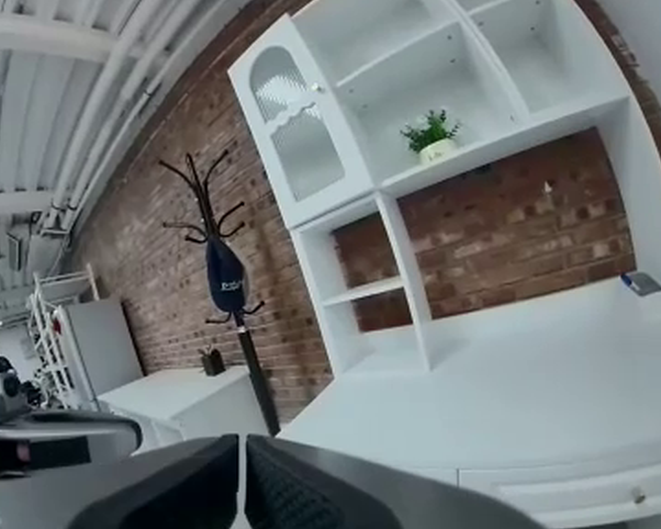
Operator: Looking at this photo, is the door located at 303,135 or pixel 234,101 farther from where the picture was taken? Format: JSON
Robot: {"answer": "pixel 234,101"}
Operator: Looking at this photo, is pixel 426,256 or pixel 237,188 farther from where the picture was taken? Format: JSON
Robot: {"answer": "pixel 237,188"}
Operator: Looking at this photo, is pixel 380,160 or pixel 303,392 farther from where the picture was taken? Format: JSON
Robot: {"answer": "pixel 303,392"}
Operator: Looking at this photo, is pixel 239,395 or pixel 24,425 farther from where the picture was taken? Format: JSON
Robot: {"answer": "pixel 239,395"}
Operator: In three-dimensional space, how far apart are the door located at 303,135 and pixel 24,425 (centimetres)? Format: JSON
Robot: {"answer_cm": 90.1}
